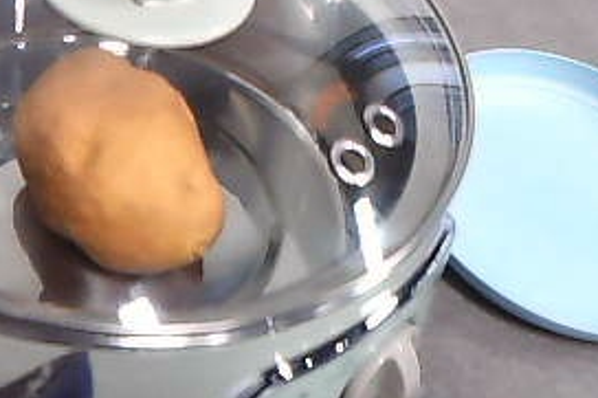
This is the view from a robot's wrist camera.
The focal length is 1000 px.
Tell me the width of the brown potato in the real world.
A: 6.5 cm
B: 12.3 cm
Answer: A
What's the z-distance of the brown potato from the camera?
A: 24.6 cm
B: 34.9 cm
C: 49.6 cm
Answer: B
